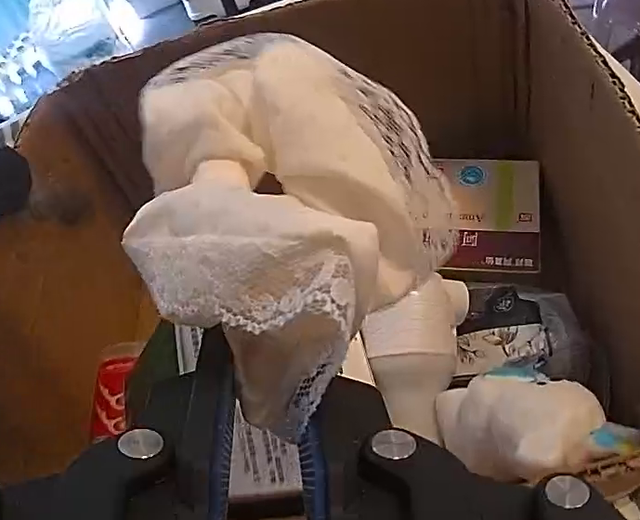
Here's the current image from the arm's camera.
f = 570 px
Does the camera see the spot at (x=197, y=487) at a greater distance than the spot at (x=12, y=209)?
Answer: No
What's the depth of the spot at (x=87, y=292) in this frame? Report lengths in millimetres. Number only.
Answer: 302
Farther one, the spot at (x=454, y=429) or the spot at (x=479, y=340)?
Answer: spot at (x=479, y=340)
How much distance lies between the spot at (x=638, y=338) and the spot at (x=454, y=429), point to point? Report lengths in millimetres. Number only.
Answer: 77
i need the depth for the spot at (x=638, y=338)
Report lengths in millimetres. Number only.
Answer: 192
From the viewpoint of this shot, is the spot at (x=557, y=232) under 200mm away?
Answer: No
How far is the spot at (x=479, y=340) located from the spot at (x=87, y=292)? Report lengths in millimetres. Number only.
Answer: 208
